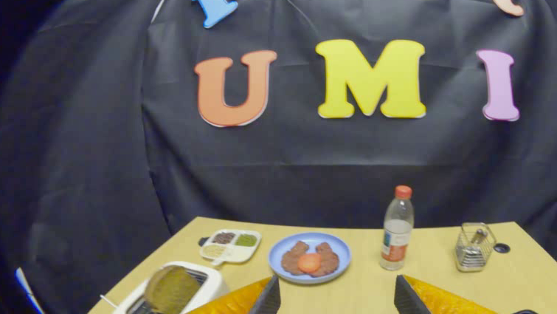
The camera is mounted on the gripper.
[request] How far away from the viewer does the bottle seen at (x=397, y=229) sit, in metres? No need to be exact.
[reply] About 0.42 m.
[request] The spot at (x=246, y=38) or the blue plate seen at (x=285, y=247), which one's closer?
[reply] The blue plate seen at (x=285, y=247) is closer to the camera.
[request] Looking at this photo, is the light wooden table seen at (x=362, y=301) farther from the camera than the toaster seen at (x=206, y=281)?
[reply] Yep.
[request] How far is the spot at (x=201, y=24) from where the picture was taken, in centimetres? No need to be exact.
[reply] Depth: 81 cm.
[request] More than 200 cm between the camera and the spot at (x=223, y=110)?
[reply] Nope.
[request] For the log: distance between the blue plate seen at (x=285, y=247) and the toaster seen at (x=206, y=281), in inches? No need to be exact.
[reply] Somewhere around 13 in.
